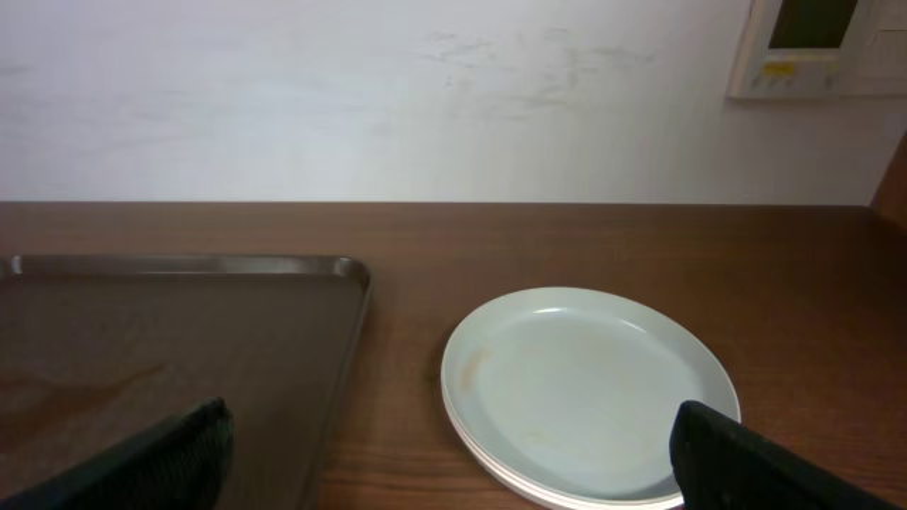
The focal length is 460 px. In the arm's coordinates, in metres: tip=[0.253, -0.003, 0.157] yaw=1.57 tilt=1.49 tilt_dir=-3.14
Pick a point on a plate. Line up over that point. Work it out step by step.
Plate: pixel (574, 369)
Where the gripper would land: below the picture
Gap right in the picture ≈ 0.089 m
Gap up in the picture ≈ 0.190 m
Picture right, in the arm's axes = (cos(yaw), sin(yaw)) = (cos(1.57), sin(1.57)) = (0.001, 1.000)
Picture up, in the arm's axes = (-sin(yaw), cos(yaw)) = (-1.000, 0.001)
Move = gap right · picture right + gap up · picture up = 0.089 · (0.001, 1.000) + 0.190 · (-1.000, 0.001) = (-0.190, 0.089) m
Target = tip + move = (0.253, -0.003) + (-0.190, 0.089) = (0.063, 0.086) m
Distance to move = √((-0.190)² + 0.089²) = 0.210 m
Lined up before the move (within 0.02 m)? 0.210 ≥ 0.02, so no
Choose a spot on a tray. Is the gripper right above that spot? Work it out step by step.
Tray: pixel (139, 335)
Where the gripper would land: below the picture
Gap right in the picture ≈ -0.263 m
Gap up in the picture ≈ 0.232 m
Picture right, in the arm's axes = (cos(yaw), sin(yaw)) = (cos(1.57), sin(1.57)) = (0.001, 1.000)
Picture up, in the arm's axes = (-sin(yaw), cos(yaw)) = (-1.000, 0.001)
Move = gap right · picture right + gap up · picture up = -0.263 · (0.001, 1.000) + 0.232 · (-1.000, 0.001) = (-0.232, -0.263) m
Target = tip + move = (0.253, -0.003) + (-0.232, -0.263) = (0.021, -0.266) m
Distance to move = √((-0.232)² + (-0.263)²) = 0.351 m
Lined up (within 0.02 m)? 0.351 ≥ 0.02, so no
